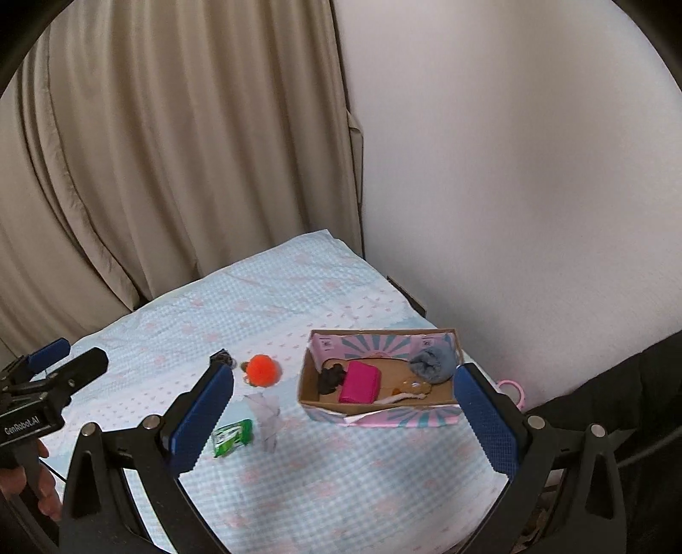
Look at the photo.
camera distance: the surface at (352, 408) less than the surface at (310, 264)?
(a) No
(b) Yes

b

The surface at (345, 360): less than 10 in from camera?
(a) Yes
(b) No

b

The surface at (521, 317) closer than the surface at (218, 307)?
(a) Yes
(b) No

a

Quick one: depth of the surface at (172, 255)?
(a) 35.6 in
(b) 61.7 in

a

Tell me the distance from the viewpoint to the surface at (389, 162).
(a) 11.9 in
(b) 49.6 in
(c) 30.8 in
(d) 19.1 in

c

